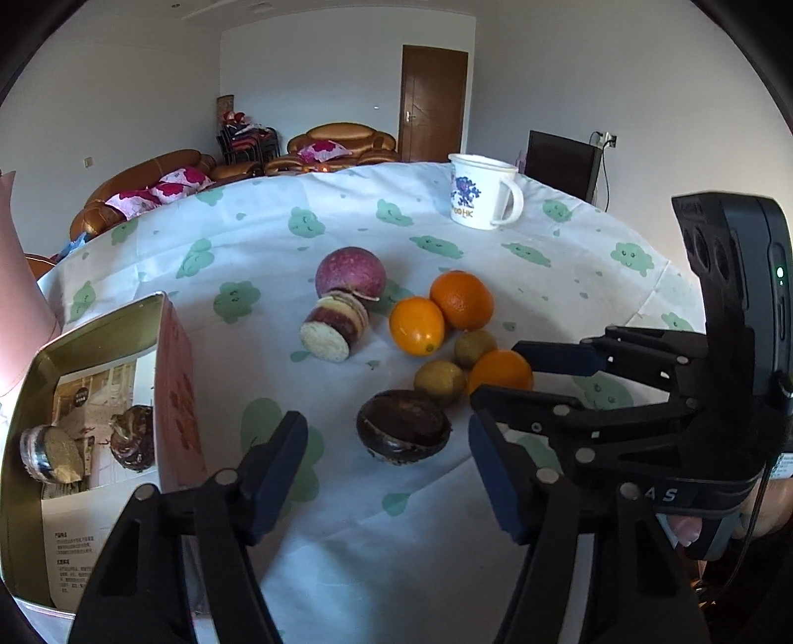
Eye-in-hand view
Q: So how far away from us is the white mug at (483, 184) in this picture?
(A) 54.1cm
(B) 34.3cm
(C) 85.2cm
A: (B)
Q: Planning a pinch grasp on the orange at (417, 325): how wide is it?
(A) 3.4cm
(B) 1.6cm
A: (A)
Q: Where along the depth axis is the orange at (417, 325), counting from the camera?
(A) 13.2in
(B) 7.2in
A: (B)
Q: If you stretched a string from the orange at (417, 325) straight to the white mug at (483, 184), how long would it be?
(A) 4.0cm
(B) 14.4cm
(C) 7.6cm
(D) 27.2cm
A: (D)
